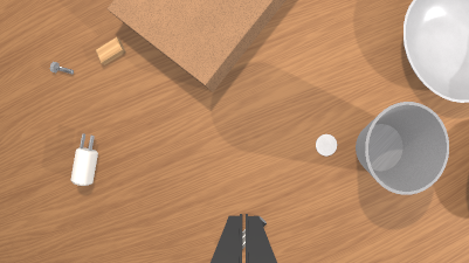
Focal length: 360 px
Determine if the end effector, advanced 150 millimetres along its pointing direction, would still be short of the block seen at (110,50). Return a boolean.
True
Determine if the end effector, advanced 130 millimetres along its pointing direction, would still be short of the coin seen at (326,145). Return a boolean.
True
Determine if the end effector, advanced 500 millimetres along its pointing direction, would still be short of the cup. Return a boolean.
False
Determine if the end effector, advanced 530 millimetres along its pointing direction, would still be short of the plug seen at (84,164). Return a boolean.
False
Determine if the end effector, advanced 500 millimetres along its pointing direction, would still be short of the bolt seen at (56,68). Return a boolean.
False
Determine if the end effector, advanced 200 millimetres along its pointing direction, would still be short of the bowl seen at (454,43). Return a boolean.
True
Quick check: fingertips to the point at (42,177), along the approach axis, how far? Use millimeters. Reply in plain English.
290 millimetres or so.
